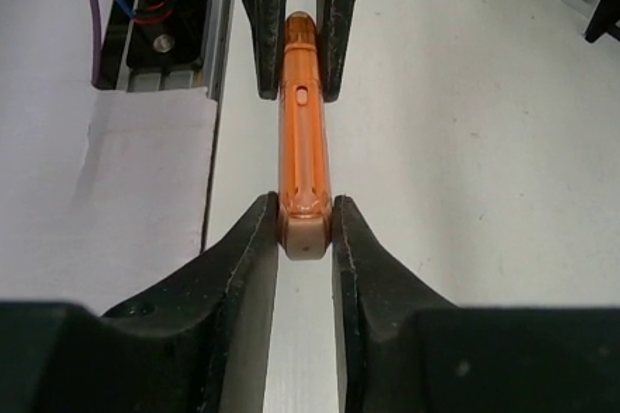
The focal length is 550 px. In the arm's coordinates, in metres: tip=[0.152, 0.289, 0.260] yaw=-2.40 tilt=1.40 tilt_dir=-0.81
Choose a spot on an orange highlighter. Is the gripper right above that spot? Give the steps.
Orange highlighter: at (307, 205)
Spot straight below the gripper: (307, 208)
Offset right in the image ~ 0.002 m
Offset up in the image ~ -0.006 m
Image right, in the arm's axes = (cos(yaw), sin(yaw)) = (cos(-2.40), sin(-2.40)) = (-0.737, -0.675)
Image up, in the arm's axes = (-sin(yaw), cos(yaw)) = (0.675, -0.737)
Move = offset right * image right + offset up * image up = 0.002 * (-0.737, -0.675) + (-0.006) * (0.675, -0.737) = (-0.006, 0.003) m
New position = tip + move = (0.152, 0.289) + (-0.006, 0.003) = (0.146, 0.292) m
Length of the move = sqrt((-0.006)**2 + 0.003**2) = 0.007 m
Lined up (within 0.02 m)? 0.007 < 0.02, so yes
